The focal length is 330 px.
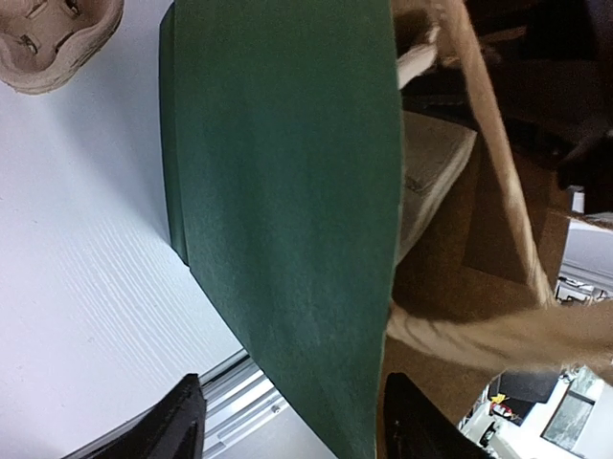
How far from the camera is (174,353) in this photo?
30.9 cm

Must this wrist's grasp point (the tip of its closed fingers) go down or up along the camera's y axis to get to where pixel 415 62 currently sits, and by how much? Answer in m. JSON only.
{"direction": "up", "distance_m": 0.100}

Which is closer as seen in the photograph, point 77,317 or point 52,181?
point 52,181

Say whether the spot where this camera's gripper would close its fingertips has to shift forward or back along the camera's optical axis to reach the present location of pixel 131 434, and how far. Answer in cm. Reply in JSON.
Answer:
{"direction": "back", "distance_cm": 3.6}

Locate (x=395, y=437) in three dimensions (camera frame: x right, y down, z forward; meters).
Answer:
(0.029, 0.063, 0.079)

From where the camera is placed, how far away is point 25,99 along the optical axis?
19.0cm

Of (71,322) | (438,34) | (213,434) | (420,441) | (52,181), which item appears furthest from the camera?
(213,434)

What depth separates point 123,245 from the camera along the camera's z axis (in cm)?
26.4

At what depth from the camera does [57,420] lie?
24.4 centimetres

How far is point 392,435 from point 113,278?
270 mm

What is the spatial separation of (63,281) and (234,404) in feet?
0.796

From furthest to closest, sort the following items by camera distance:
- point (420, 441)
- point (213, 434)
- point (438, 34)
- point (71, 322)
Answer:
point (213, 434) > point (71, 322) > point (438, 34) > point (420, 441)

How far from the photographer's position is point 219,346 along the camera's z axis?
0.336 meters

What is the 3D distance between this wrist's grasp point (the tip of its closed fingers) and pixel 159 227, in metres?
0.230

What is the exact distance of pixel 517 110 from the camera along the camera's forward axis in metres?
0.075

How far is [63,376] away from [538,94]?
1.313 feet

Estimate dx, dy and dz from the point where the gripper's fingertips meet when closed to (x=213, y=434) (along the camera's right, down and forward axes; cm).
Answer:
(-10.6, 21.2, 24.8)

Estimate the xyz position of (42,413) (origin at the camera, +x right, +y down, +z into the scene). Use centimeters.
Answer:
(-27.5, 20.5, 23.4)

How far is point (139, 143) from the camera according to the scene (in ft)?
0.834

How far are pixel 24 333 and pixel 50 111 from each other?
204 millimetres

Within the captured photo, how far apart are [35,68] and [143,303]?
0.228 metres

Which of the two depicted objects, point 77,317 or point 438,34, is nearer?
point 438,34

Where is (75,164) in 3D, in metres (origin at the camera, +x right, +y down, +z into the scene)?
(-0.187, -0.050, 0.227)

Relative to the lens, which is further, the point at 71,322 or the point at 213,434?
the point at 213,434

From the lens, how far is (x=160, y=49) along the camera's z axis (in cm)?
24.0

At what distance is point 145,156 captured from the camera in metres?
0.259
